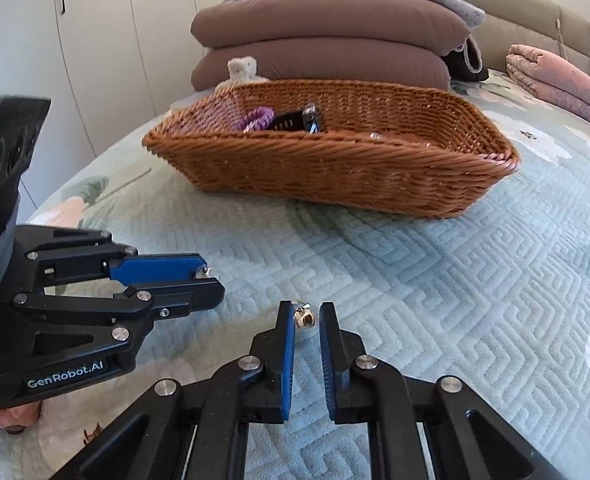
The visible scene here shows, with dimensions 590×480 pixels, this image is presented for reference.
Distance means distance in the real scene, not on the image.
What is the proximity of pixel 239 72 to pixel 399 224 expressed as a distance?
0.43 meters

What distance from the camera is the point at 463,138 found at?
20.4 centimetres

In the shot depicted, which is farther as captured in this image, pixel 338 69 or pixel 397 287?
pixel 338 69

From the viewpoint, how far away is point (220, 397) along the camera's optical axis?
2.53 inches

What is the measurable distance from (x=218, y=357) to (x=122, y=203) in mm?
211

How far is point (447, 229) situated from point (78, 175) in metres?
0.52

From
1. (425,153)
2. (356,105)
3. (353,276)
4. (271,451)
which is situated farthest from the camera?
(356,105)

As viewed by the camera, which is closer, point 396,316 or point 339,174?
point 396,316

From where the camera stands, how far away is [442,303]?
135mm

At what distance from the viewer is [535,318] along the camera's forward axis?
0.11 m

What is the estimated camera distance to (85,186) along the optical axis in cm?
30.4

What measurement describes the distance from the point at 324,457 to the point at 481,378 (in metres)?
0.08

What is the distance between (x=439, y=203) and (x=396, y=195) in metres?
0.03

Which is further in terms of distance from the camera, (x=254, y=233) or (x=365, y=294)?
(x=254, y=233)

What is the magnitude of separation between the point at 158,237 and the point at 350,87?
0.820 feet

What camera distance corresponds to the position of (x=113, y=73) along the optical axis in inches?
33.67

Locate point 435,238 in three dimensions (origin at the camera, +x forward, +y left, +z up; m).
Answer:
(0.170, -0.095, 0.001)

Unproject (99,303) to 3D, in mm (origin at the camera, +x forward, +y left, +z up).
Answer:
(92, 82, -27)

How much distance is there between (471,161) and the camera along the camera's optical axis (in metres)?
0.12

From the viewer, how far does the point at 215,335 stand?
0.445 feet

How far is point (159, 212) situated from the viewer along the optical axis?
225 millimetres

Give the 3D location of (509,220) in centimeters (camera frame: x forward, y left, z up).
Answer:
(17.4, -17.4, 1.6)

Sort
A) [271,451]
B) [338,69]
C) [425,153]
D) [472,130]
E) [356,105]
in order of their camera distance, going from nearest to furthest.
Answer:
[271,451] < [425,153] < [472,130] < [356,105] < [338,69]
